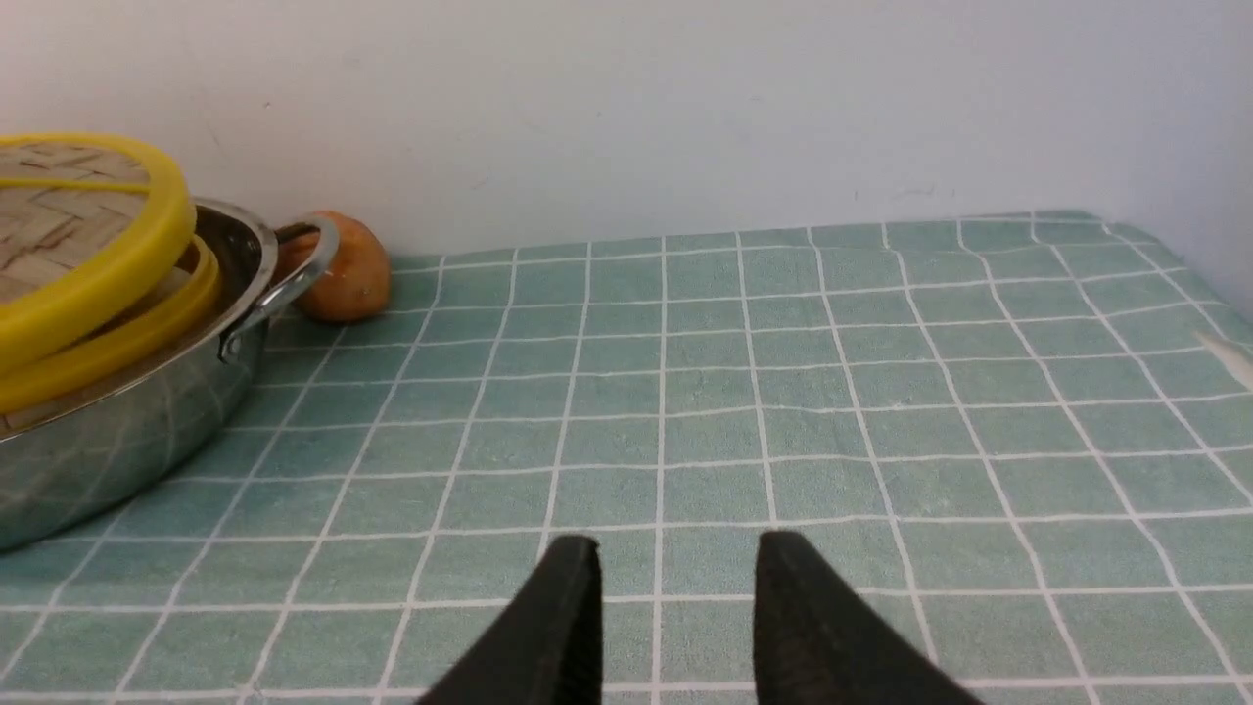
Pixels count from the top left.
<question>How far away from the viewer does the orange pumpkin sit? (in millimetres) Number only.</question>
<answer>508</answer>
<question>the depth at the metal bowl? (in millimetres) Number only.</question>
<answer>369</answer>
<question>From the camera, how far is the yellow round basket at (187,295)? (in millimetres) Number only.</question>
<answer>408</answer>
